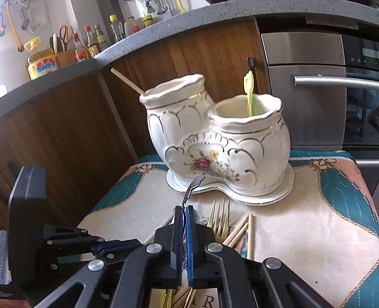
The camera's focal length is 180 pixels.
Question: Depth of point column 313, row 81 from the viewer?
A: 29.8 centimeters
B: 54.7 centimeters
C: 16.3 centimeters
Answer: A

Question: Estimate the distance between the camera and point column 322, row 268.
A: 20.2 centimeters
B: 11.6 centimeters
Answer: B

Question: I want the one farther from the camera, point column 206, row 140 or point column 186, row 284.
A: point column 206, row 140
B: point column 186, row 284
Answer: A

Question: Please report the distance between the lens and point column 140, row 77.
A: 78.8 centimeters
B: 47.9 centimeters
Answer: B

Question: What's the range from the camera to point column 160, row 155?
A: 23.6 centimeters
B: 48.6 centimeters
C: 99.9 centimeters
D: 11.5 centimeters
Answer: A

Question: Can you measure point column 313, row 81 to point column 186, row 284?
A: 77.9 centimeters
B: 41.2 centimeters
C: 21.7 centimeters
Answer: B

Question: what is distance between point column 160, row 155 and point column 206, row 140
A: 7.0 centimeters
B: 11.7 centimeters
Answer: A

Question: Distance of point column 204, row 119 from the lens?
A: 20.0 centimeters
B: 9.2 centimeters
Answer: A

